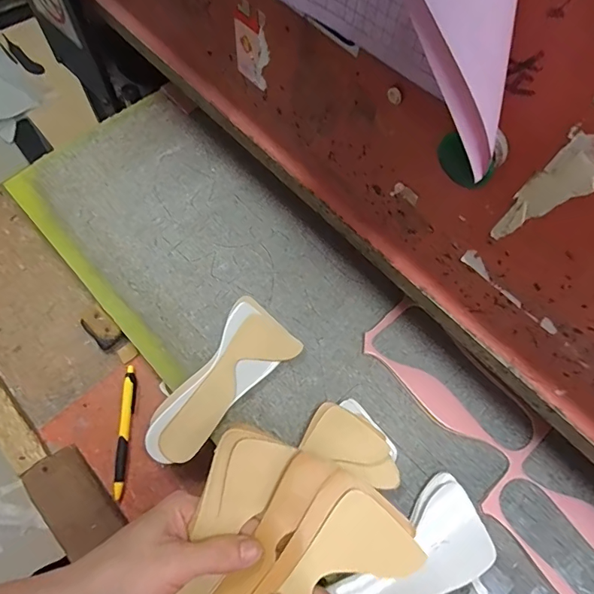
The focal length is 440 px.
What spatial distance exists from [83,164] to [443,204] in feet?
1.544

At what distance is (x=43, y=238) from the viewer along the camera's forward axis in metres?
0.552

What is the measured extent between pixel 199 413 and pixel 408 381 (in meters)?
0.224

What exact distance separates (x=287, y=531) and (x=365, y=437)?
0.150 metres

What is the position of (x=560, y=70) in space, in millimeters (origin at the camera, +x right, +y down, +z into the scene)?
(133, -114, 221)

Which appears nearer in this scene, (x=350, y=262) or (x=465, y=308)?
(x=465, y=308)

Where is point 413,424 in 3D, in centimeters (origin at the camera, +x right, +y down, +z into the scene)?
(12.3, 13.4, 46.4)

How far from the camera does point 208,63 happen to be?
46.5 cm

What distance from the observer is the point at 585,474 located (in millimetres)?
455

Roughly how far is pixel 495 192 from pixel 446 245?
79 millimetres

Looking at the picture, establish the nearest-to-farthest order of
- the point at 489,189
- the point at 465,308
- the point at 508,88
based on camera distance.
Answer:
the point at 508,88 → the point at 489,189 → the point at 465,308

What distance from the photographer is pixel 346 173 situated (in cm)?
40.7

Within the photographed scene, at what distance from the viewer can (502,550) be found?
1.386ft

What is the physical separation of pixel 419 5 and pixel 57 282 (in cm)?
50.1

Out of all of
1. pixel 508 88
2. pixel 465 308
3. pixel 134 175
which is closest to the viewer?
pixel 508 88

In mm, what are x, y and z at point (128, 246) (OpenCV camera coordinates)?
(-202, -61, 529)

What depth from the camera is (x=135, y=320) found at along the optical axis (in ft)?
1.607

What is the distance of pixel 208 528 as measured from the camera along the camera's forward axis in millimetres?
309

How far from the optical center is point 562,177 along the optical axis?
0.253 m

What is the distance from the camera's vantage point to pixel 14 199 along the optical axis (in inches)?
22.42

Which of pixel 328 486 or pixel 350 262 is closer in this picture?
pixel 328 486

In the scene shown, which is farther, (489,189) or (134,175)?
(134,175)

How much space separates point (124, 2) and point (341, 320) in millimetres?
459
